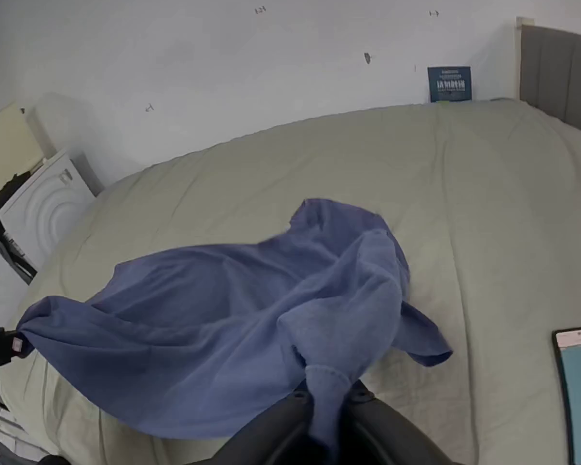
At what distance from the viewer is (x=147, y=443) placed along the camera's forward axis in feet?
0.855

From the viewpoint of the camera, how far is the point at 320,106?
3.398 ft

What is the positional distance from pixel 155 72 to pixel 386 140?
1.049 m

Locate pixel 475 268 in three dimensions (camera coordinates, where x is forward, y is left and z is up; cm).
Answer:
(29.6, -23.8, -4.3)

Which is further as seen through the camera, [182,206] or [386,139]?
[182,206]

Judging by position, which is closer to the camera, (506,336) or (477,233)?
(506,336)

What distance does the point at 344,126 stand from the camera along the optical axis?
2.685ft

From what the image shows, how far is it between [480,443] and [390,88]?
1102 mm

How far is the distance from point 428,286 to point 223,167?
2.313 ft

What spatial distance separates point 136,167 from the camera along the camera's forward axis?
4.520 feet

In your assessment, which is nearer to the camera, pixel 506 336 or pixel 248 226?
pixel 506 336

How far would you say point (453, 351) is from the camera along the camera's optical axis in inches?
9.30

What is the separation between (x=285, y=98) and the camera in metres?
1.037

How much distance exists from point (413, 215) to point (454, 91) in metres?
0.829

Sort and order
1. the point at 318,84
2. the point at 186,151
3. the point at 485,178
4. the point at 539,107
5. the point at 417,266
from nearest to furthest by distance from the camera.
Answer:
the point at 417,266, the point at 485,178, the point at 539,107, the point at 318,84, the point at 186,151

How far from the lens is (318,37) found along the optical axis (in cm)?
85.8

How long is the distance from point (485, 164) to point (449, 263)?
0.278 meters

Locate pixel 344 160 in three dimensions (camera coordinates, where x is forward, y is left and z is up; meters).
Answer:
(0.613, -0.122, 0.169)

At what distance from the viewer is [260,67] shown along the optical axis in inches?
38.11

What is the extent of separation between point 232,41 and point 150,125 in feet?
1.889

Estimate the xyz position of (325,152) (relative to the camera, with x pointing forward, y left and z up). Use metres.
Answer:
(0.683, -0.086, 0.206)

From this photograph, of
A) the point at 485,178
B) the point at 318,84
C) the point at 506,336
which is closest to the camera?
the point at 506,336

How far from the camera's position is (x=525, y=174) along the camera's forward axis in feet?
1.250
